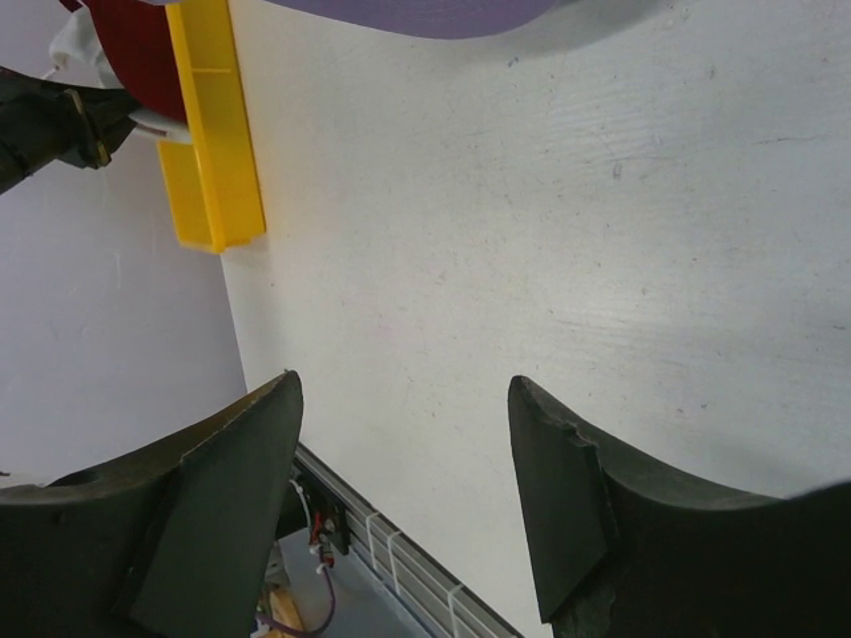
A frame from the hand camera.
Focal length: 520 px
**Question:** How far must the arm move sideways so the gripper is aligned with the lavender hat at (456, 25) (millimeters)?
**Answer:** 17 millimeters right

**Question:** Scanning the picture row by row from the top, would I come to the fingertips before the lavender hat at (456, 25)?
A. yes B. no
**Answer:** B.

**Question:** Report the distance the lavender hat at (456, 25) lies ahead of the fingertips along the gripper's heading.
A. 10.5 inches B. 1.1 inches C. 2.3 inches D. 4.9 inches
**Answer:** D.

